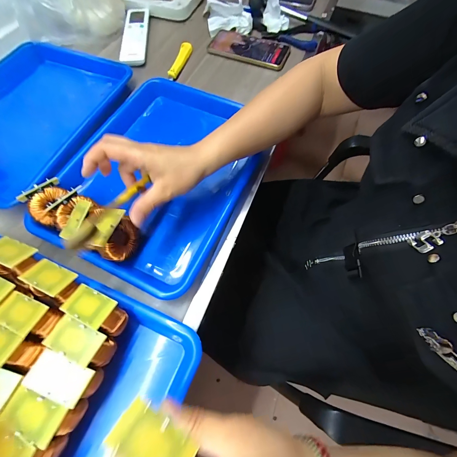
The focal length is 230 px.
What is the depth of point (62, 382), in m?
0.21
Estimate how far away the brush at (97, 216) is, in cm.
24.9
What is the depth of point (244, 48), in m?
0.49
